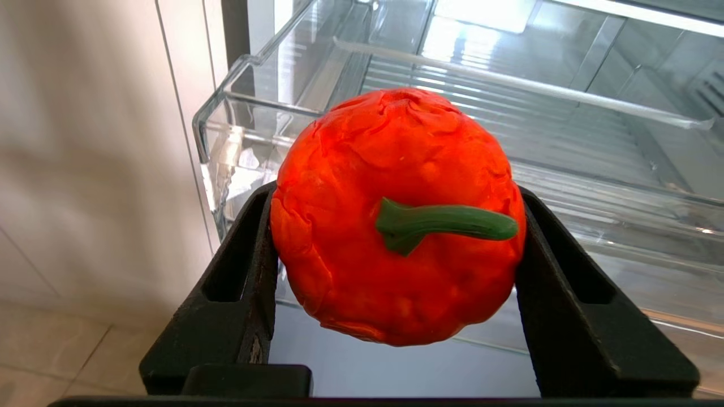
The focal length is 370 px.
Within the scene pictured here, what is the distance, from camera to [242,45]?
41.7 centimetres

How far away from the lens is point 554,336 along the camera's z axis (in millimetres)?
82
